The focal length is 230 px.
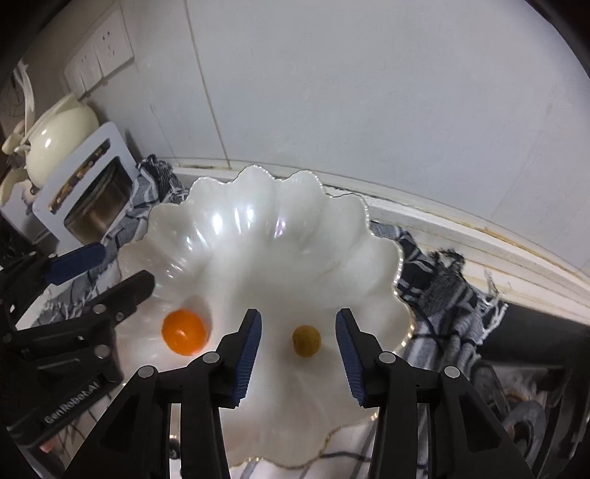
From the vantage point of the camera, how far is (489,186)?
6.49 inches

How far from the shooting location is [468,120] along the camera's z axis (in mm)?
127

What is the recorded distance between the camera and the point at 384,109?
157mm

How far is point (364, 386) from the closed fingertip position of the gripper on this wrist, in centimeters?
6.7

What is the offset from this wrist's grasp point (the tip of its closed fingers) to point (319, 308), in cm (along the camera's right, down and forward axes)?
(1.9, 1.7, 8.7)

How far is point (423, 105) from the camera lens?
0.138 metres

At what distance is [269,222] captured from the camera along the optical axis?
0.837 ft

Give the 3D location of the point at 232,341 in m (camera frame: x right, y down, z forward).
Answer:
(-0.028, 0.038, 0.089)

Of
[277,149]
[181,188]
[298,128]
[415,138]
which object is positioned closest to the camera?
[415,138]

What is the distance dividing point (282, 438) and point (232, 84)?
0.341 meters

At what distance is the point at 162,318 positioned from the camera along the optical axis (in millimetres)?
207

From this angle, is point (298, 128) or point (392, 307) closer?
point (392, 307)

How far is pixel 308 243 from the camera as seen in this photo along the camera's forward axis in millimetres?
246

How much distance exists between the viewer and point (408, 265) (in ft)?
0.714

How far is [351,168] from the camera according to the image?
8.97 inches

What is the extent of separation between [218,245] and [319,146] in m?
0.158

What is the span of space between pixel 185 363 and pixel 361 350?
19.0 centimetres

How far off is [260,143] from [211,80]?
0.317ft

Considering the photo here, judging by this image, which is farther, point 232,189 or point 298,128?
point 232,189

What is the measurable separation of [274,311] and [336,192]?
0.147m

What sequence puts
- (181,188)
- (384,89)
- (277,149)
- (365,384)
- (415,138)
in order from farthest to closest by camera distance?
1. (181,188)
2. (277,149)
3. (415,138)
4. (384,89)
5. (365,384)

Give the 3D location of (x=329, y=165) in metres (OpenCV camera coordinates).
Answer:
(0.034, -0.096, 0.235)

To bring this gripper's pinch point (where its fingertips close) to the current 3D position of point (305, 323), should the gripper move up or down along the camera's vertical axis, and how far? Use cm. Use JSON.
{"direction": "down", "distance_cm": 3.0}

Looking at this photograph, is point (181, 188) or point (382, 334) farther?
point (181, 188)

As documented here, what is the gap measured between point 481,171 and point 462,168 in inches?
0.86

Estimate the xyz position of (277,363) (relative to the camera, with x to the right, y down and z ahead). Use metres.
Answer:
(-0.019, 0.101, 0.192)

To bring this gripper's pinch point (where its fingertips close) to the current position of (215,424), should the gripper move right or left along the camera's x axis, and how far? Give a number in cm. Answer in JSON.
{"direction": "left", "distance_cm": 2.5}
